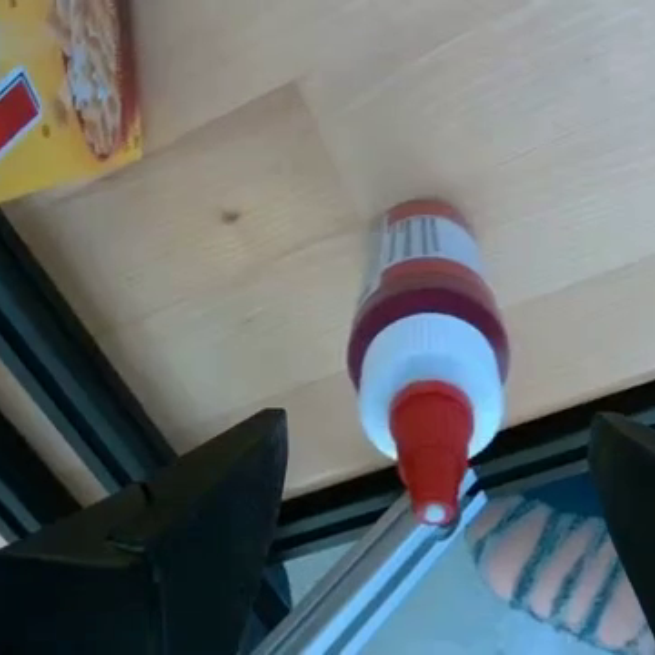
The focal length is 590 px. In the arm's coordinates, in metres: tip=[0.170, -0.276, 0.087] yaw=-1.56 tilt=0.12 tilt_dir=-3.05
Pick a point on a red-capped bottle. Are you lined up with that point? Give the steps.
Red-capped bottle: pixel (421, 357)
Spot straight below the gripper: (436, 436)
Offset right in the picture ≈ -0.003 m
Offset up in the picture ≈ 0.017 m
Picture right, in the arm's axes = (cos(yaw), sin(yaw)) = (cos(-1.56), sin(-1.56)) = (0.011, -1.000)
Picture up, in the arm's axes = (-sin(yaw), cos(yaw)) = (1.000, 0.011)
Move = offset right × picture right + offset up × picture up = -0.003 × (0.011, -1.000) + 0.017 × (1.000, 0.011) = (0.017, 0.003) m
Goal = tip + move = (0.170, -0.276) + (0.017, 0.003) = (0.187, -0.273) m
Length of the move = √(0.017² + 0.003²) = 0.017 m
Lined up (within 0.02 m)? 0.017 < 0.02, so yes
